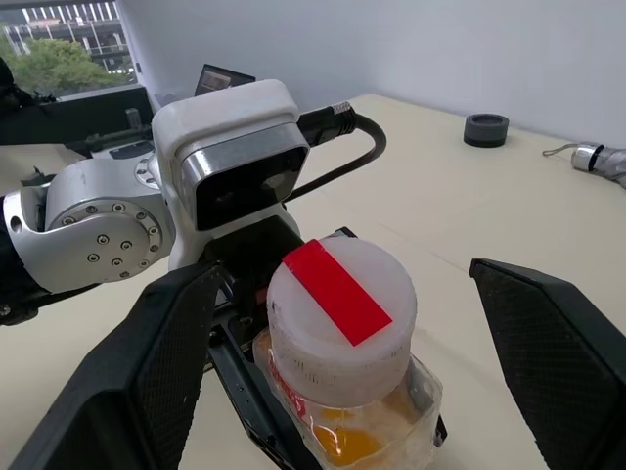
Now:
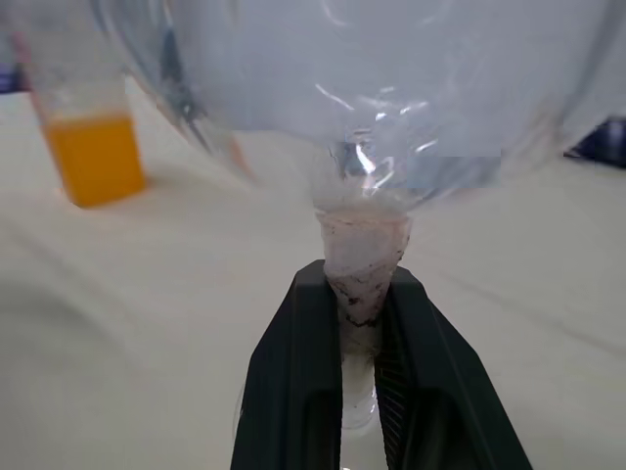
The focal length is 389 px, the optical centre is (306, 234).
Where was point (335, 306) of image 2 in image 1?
on the gripper
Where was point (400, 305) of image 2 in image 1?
on the gripper
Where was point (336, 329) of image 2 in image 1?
on the gripper
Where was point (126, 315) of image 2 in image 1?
hidden
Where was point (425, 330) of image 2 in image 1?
on the gripper
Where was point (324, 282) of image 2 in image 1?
on the gripper
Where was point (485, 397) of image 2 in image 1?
on the gripper
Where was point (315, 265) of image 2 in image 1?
on the gripper
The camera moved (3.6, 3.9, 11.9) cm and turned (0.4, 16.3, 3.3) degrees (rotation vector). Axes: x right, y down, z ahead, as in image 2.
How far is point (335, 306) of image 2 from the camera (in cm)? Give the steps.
In image 1: it moves with the camera, so can't triangulate
Depth by eye ≈ 7.2 cm
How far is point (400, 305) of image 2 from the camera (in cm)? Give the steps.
In image 1: it moves with the camera, so can't triangulate
Depth by eye ≈ 7.1 cm
